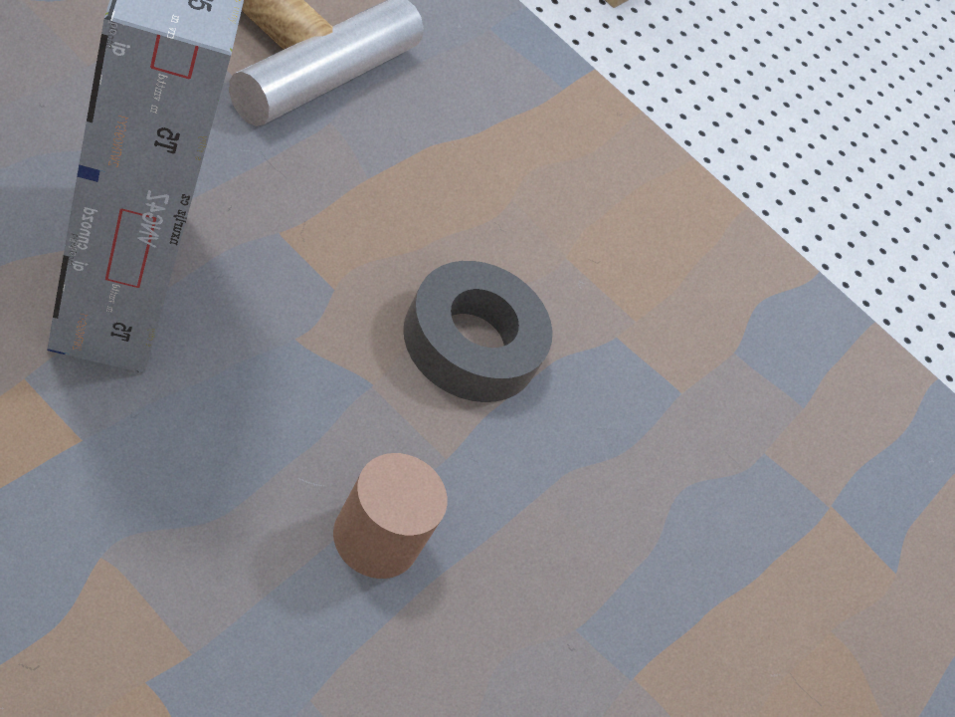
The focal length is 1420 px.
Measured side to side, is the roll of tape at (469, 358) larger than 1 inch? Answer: Yep
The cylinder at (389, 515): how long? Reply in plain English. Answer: The physical length of the cylinder at (389, 515) comes to roughly 2.0 inches.
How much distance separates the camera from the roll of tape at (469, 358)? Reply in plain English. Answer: The roll of tape at (469, 358) lies at roughly 24.0 inches from the camera.
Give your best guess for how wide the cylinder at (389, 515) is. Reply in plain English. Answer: The cylinder at (389, 515) is approximately 1.3 inches in width.
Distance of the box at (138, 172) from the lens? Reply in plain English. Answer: Measured from the camera, the box at (138, 172) is 18.9 inches away.
